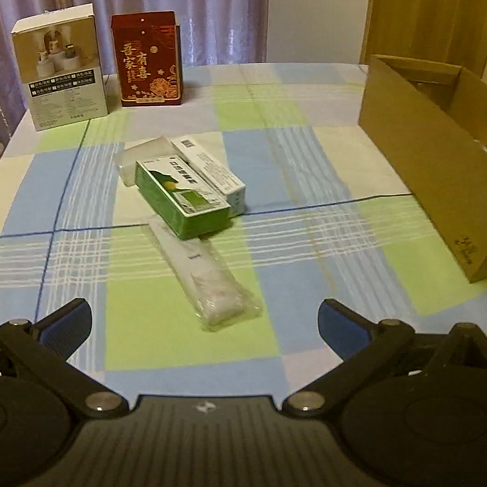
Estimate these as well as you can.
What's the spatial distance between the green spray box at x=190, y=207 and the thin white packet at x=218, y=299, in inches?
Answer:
roughly 3.9 in
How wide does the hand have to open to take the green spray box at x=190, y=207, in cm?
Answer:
I'd estimate 6.3 cm.
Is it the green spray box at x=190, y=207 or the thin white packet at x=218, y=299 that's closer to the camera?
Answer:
The thin white packet sits closer.
